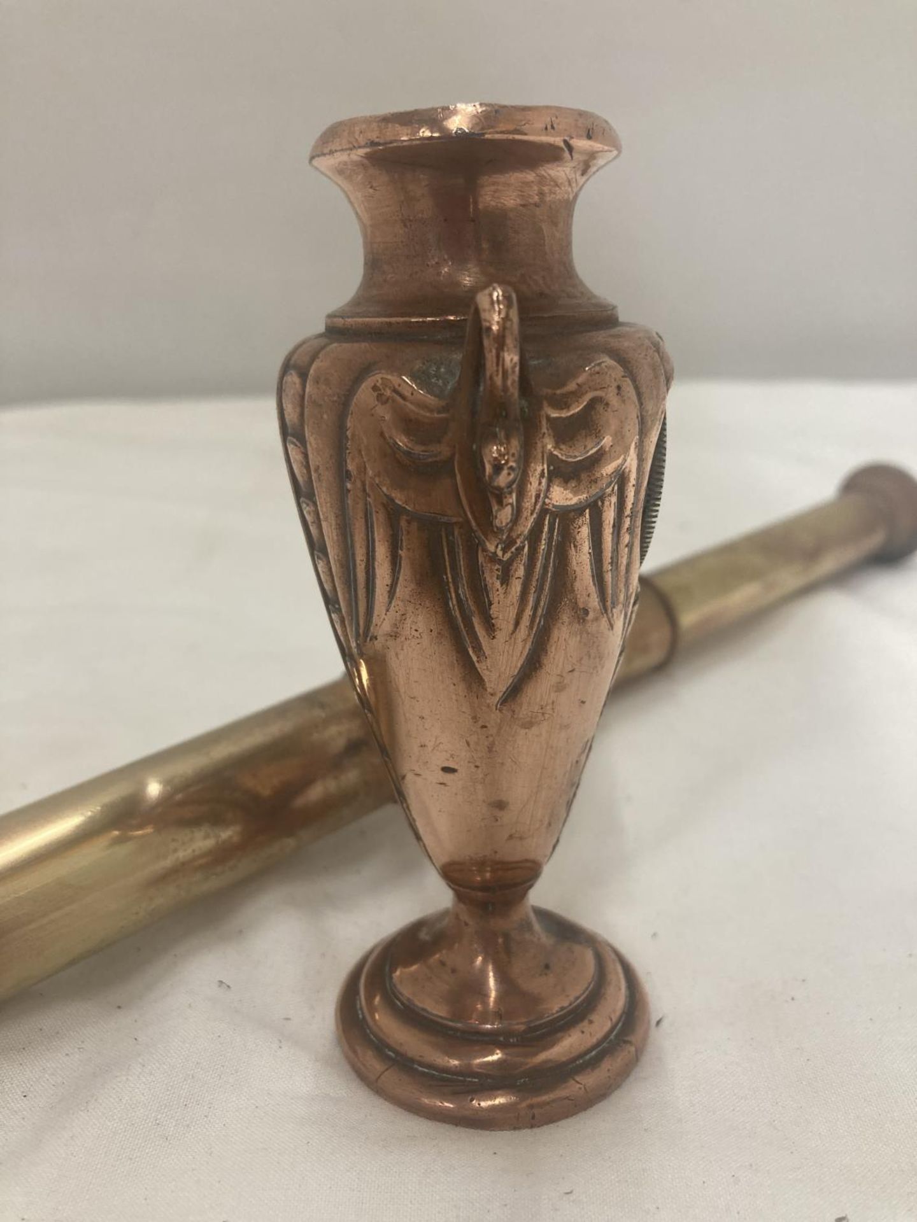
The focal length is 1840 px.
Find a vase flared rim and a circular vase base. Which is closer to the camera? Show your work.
Vase flared rim: pixel (471, 128), depth ≈ 26.2 cm
Circular vase base: pixel (494, 1053), depth ≈ 31.1 cm
Depths: 26.2 < 31.1
Closer: vase flared rim
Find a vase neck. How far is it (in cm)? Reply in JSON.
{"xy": [465, 225], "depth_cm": 27.5}
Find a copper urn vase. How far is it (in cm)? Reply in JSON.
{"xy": [477, 580], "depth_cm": 27.4}
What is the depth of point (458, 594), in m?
0.275
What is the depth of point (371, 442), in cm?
26.9
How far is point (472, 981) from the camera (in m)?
0.321
